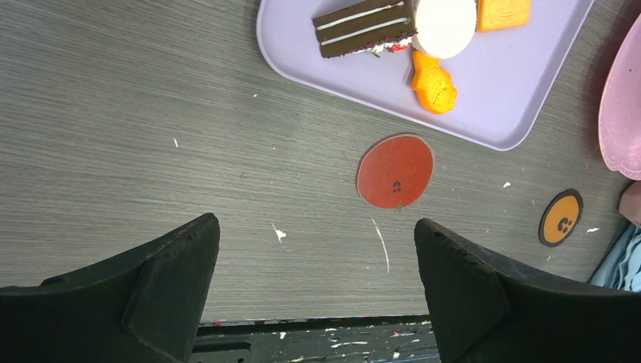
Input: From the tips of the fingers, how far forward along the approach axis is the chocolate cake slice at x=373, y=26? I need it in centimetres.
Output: 15.3 centimetres
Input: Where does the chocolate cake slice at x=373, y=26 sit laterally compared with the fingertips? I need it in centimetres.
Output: right: 4.0 centimetres
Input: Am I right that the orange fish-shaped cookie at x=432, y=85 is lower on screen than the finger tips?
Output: no
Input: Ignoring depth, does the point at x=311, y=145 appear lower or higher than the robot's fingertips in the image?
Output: higher
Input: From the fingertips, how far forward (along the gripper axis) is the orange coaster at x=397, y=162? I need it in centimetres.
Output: 14.0 centimetres
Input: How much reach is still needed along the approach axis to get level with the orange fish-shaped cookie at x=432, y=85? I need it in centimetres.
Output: 16.4 centimetres
